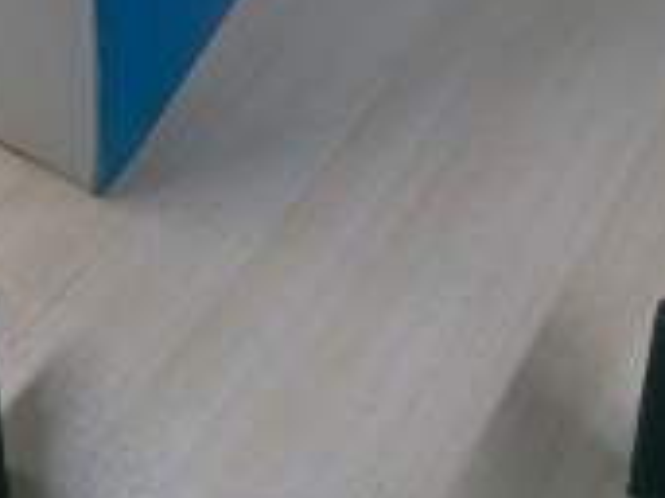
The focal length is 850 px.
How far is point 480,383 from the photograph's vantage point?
11.6 centimetres

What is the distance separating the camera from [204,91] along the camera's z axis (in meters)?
0.14

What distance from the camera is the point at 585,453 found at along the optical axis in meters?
0.11

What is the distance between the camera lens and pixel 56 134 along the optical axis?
12.0cm

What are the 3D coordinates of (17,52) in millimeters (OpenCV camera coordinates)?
(-42, -26, 110)

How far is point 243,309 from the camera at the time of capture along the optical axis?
11.8 centimetres

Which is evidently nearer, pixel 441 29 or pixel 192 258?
pixel 192 258

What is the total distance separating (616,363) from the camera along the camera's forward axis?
11.9 cm

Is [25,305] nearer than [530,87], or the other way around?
[25,305]

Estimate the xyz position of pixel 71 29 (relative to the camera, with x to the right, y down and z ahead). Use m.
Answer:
(-0.032, -0.027, 0.102)

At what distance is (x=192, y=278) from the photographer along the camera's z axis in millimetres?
120

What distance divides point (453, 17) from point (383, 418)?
7.4 centimetres

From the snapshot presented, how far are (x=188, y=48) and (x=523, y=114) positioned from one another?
5.4cm

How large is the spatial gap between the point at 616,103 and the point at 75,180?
0.286 ft

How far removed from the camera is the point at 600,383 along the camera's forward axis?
0.384 ft

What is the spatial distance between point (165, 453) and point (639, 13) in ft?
0.36

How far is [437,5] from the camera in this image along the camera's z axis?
152mm

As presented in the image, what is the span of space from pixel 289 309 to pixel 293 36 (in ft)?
0.17

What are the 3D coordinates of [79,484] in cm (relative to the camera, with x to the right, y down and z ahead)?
(-3.2, 3.0, 10.3)

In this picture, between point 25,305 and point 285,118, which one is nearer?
point 25,305

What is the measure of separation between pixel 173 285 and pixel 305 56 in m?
0.05
